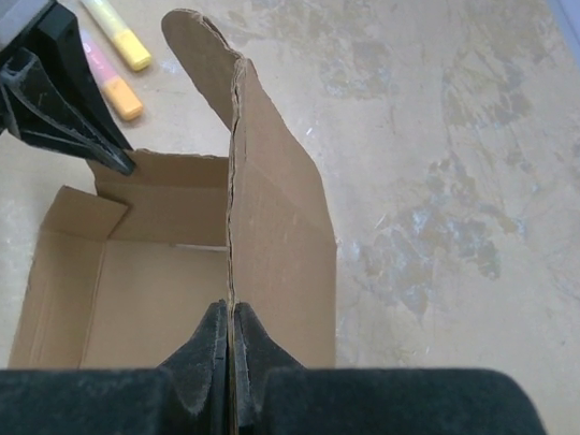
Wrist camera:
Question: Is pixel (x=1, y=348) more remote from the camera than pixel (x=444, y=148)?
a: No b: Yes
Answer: a

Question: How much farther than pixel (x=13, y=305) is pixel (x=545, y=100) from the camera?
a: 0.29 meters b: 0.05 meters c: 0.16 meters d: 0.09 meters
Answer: c

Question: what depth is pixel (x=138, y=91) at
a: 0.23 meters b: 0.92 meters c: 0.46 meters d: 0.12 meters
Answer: c

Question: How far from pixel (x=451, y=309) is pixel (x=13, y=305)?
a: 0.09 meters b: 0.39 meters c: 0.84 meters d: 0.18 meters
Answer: b

